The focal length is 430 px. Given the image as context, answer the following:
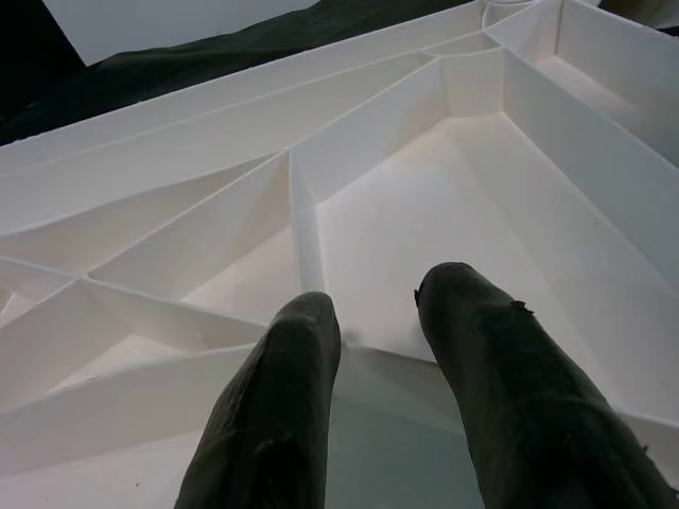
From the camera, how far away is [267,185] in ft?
0.62

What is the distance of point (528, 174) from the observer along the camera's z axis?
0.19 m

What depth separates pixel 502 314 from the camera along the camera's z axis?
7.2 cm

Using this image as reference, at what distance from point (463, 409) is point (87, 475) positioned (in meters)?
0.13

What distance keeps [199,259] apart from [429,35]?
0.622ft

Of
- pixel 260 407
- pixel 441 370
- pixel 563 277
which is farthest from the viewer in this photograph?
pixel 563 277

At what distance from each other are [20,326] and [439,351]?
0.15 meters

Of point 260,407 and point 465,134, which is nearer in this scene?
point 260,407

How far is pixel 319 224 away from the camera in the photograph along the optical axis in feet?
0.64

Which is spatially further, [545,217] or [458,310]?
[545,217]

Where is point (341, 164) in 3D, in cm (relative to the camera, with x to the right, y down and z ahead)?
(-0.3, -4.3, 20.5)

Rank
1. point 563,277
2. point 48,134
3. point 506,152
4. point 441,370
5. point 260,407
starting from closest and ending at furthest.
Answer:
1. point 260,407
2. point 441,370
3. point 563,277
4. point 506,152
5. point 48,134

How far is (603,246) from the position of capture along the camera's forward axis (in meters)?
0.15

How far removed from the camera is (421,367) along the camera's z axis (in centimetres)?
9.6

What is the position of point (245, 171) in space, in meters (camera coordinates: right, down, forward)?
(-0.047, -0.038, 0.195)

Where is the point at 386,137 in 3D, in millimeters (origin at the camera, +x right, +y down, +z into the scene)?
(19, -59, 216)

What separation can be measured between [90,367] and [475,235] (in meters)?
0.16

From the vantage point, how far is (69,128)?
285mm

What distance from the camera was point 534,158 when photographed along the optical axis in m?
0.20

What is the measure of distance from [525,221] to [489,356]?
11.8cm

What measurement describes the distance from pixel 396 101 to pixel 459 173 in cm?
4.8

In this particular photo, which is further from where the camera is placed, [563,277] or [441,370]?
[563,277]

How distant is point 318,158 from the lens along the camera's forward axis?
0.20 meters
